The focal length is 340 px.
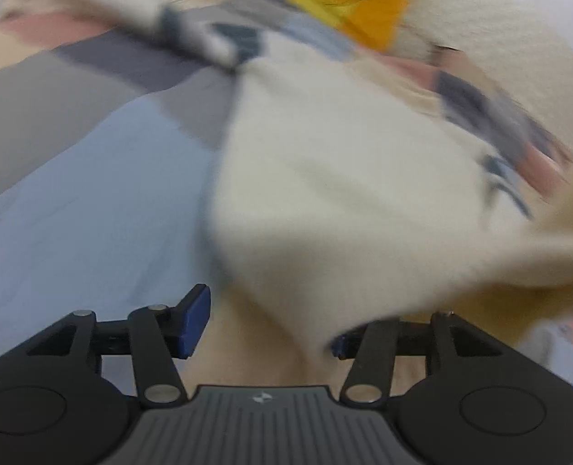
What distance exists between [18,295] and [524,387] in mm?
216

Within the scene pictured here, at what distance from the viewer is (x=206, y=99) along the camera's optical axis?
0.356 meters

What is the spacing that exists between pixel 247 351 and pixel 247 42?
18.73 inches

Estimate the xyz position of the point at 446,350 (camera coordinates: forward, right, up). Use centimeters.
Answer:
(7.6, 4.0, -3.0)

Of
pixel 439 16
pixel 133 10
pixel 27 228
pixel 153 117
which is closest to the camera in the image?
pixel 27 228

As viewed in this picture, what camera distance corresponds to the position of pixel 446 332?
85mm

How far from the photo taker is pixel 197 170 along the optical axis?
27.1cm

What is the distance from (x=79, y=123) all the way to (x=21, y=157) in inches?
2.61

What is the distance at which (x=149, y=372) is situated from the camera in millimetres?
67

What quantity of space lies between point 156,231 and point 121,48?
306 millimetres

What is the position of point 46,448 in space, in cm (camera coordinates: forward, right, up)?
(3.8, -3.9, -3.7)

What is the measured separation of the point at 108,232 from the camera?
0.650 ft

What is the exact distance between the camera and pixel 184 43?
0.422m

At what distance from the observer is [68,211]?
19.3 cm

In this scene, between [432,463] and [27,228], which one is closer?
[432,463]

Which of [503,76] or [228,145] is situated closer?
[228,145]

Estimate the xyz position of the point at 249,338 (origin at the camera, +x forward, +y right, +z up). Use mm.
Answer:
(195, -21, -63)

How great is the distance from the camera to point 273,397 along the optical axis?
6.2 cm

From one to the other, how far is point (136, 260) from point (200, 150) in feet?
0.431

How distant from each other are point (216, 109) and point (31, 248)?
24.5 centimetres

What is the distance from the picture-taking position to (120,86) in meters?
0.305

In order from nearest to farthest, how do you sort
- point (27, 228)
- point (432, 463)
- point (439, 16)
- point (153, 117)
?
point (432, 463) < point (27, 228) < point (153, 117) < point (439, 16)

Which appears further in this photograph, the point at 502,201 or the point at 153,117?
the point at 502,201
